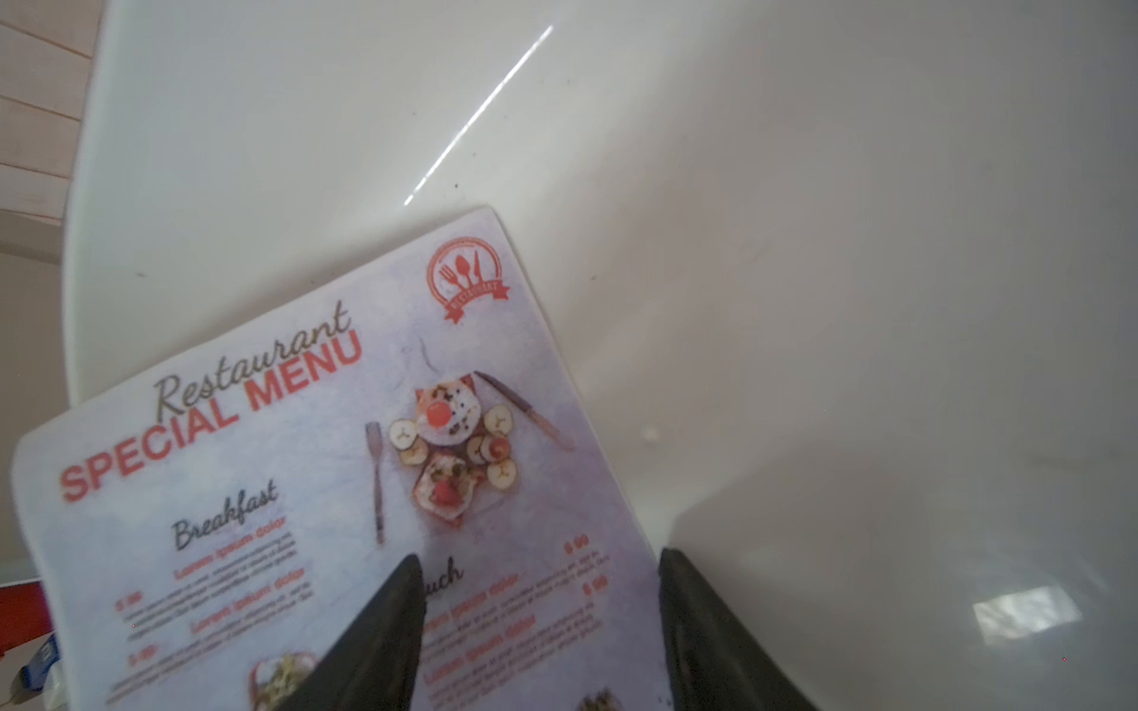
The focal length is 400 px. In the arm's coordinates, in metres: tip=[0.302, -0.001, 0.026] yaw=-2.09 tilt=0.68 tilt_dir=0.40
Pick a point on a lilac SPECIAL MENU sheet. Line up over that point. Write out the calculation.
Lilac SPECIAL MENU sheet: at (373, 428)
Spot straight below the gripper: (569, 578)
Offset right in the picture ≈ -0.047 m
Offset up in the picture ≈ 0.032 m
Picture right, in the arm's axes = (cos(yaw), sin(yaw)) = (cos(-2.09), sin(-2.09)) = (-0.496, -0.868)
Picture up, in the arm's axes = (-sin(yaw), cos(yaw)) = (0.868, -0.496)
Move = offset right × picture right + offset up × picture up = -0.047 × (-0.496, -0.868) + 0.032 × (0.868, -0.496) = (0.051, 0.025) m
New position = tip + move = (0.302, -0.001) + (0.051, 0.025) = (0.353, 0.024) m
Length of the move = √(0.051² + 0.025²) = 0.057 m
Lined up before the move (within 0.02 m)? 0.057 ≥ 0.02, so no
